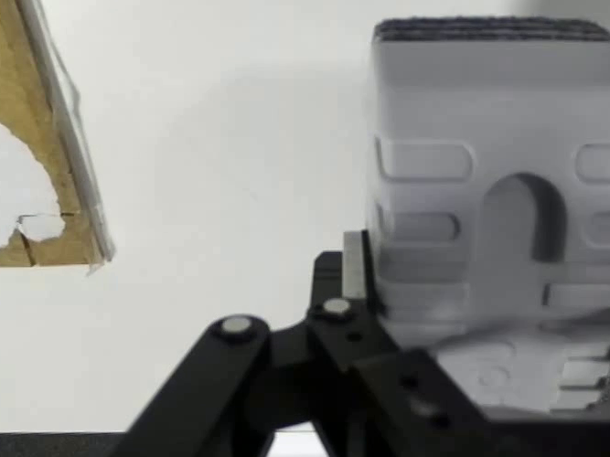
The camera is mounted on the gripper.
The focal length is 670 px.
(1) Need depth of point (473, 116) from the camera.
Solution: About 4.7 in from the camera.
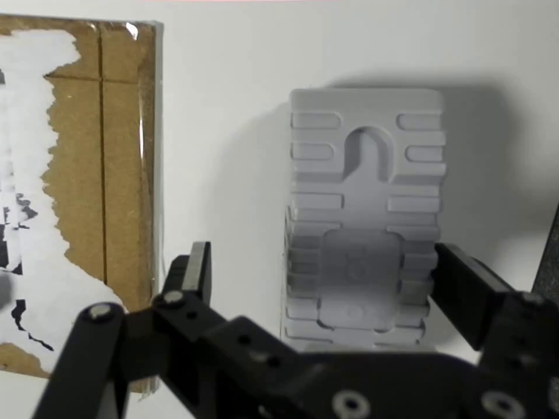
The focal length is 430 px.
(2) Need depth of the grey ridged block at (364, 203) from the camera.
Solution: About 5.9 in from the camera.
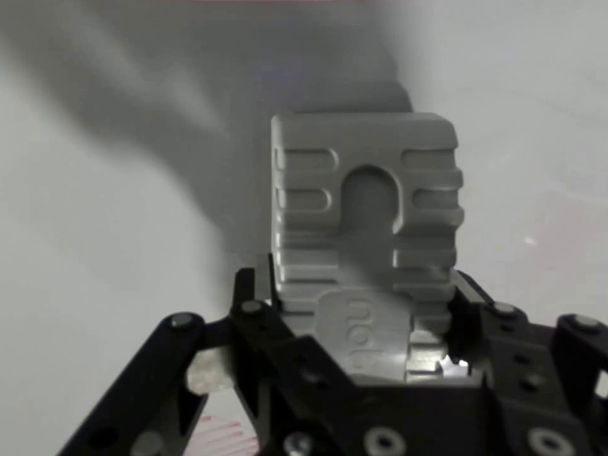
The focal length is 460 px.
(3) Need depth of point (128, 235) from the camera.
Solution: About 7.5 in from the camera.
